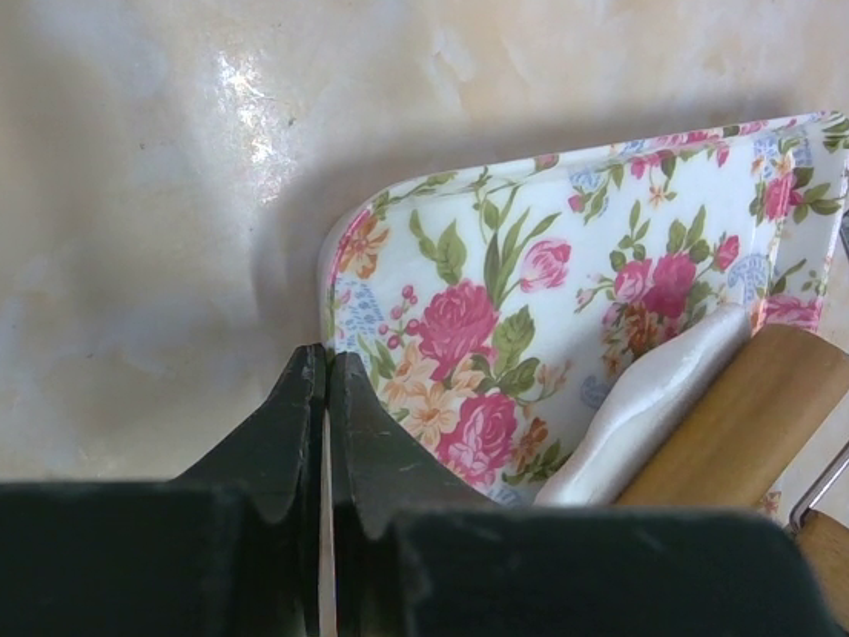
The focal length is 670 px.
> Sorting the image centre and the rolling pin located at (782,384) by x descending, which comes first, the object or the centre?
the object
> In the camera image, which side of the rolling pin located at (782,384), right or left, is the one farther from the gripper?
right
